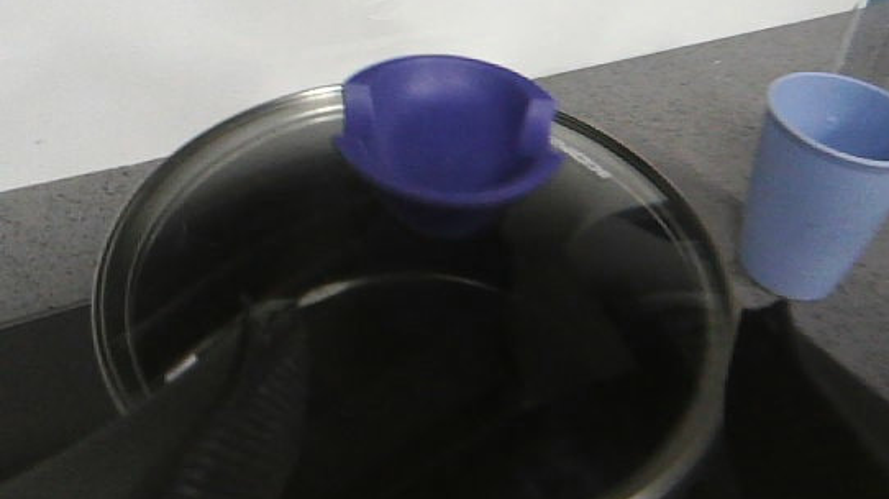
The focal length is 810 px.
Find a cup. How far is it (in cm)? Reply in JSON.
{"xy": [829, 209], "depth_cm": 39.1}
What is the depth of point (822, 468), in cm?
8.7
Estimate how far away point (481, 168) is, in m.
0.208
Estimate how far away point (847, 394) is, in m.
0.088
